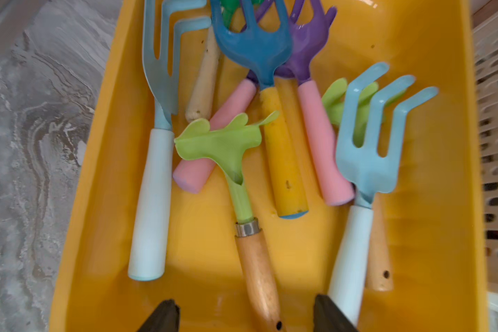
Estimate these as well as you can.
range to the green-headed rake at (256, 278) from gripper tips	8cm
the light-blue rake at (368, 163) left/right of gripper	Right
remaining end effector advance to the light-blue rake at (368, 163)	12cm
